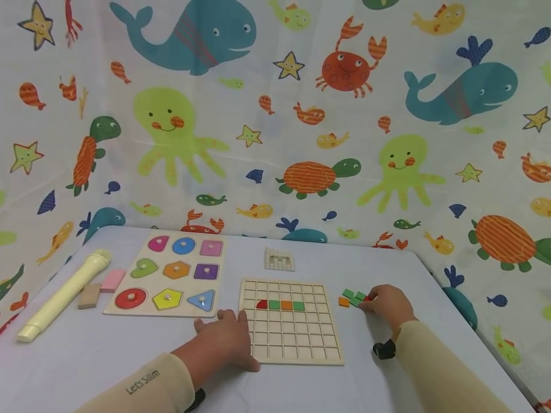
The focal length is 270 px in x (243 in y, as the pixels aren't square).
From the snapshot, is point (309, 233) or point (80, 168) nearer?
point (80, 168)

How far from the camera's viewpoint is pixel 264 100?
61.9cm

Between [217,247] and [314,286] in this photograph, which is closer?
[314,286]

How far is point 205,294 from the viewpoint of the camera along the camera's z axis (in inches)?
24.84

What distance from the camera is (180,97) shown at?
62.4cm

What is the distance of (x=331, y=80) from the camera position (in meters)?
0.600

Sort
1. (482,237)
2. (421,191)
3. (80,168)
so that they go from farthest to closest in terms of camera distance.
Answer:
1. (421,191)
2. (482,237)
3. (80,168)

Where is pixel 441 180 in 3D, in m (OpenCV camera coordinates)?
(0.472, -0.081, 0.747)

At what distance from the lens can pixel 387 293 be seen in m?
0.618

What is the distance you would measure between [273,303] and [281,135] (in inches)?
17.76

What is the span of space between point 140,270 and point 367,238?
0.671 meters

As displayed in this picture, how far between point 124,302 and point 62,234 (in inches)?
8.26

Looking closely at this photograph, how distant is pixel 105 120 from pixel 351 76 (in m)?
0.583

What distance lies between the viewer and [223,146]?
689 millimetres

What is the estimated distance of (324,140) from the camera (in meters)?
0.686

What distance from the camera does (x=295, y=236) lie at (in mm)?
879

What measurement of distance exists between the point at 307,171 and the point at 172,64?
41.4cm

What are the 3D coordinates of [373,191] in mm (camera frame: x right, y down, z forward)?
(291, -49, 783)

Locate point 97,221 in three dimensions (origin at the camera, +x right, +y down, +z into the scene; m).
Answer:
(-0.494, 0.047, 0.767)

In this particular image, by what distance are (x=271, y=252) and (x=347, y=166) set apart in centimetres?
35.0

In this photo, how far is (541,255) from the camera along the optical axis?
0.564 m

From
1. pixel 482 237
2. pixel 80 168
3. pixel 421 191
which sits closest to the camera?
pixel 80 168

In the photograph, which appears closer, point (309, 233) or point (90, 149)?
point (90, 149)
